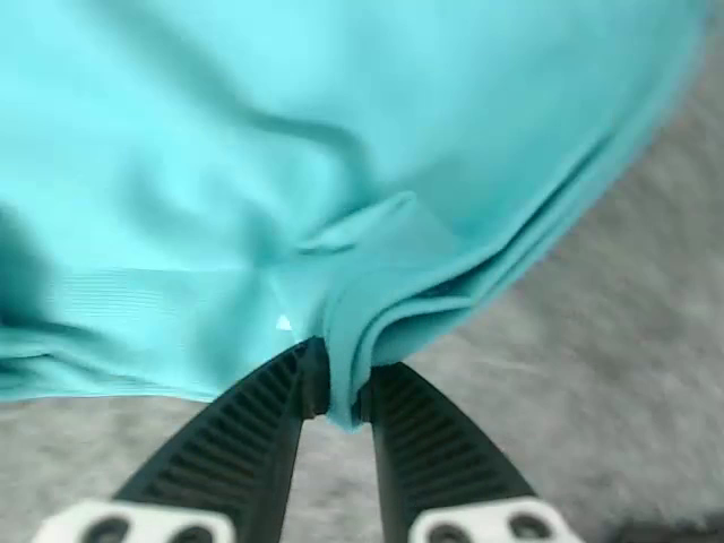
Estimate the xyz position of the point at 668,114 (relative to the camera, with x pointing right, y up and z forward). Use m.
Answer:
(0.087, 0.046, 0.151)

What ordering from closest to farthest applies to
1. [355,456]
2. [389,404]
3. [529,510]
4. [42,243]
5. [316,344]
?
[529,510] → [389,404] → [316,344] → [42,243] → [355,456]

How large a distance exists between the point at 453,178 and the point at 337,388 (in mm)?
69

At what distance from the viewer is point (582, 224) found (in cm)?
16.1

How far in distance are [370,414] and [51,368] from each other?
4.30 inches

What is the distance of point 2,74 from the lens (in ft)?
0.450

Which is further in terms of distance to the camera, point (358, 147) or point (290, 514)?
point (290, 514)

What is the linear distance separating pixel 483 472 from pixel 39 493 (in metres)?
0.185

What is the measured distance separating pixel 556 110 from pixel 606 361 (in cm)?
8.9

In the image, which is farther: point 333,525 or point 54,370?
point 333,525

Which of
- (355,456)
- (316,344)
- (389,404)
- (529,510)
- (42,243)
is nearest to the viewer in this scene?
(529,510)

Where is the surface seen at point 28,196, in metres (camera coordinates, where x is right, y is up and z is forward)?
(-0.099, 0.022, 0.147)

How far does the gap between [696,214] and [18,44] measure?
20.3cm

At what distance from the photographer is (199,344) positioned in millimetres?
158

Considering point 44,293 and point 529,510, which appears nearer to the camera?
point 529,510

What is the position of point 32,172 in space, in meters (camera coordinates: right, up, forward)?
(-0.096, 0.028, 0.145)

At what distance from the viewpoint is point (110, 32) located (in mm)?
134

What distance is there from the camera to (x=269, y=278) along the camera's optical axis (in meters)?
0.153

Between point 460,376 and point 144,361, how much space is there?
10.4cm

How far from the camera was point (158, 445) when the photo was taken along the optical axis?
186mm

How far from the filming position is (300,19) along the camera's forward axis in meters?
0.135

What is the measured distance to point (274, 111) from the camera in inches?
5.64

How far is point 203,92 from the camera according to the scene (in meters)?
0.140
